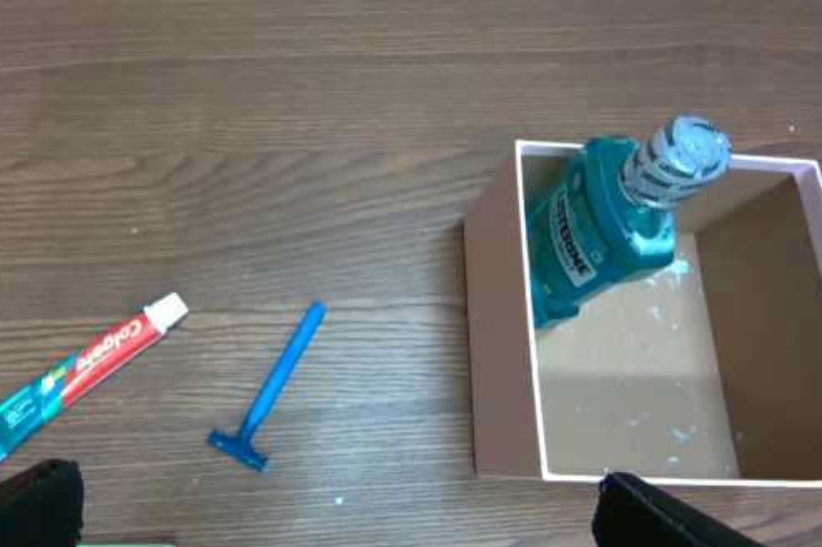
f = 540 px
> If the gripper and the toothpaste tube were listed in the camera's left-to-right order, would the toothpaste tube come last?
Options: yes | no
no
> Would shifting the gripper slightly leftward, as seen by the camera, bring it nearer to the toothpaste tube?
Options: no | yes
yes
